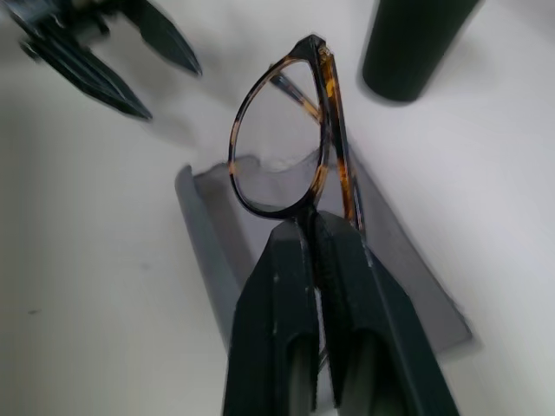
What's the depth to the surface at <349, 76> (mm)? 321 mm.
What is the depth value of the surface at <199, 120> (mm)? 271 mm.
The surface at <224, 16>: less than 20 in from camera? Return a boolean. True
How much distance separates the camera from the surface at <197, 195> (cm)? 22.6 cm.
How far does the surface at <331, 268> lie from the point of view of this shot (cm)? 6.9 cm.
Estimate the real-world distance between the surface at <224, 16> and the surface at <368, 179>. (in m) 0.234 m.
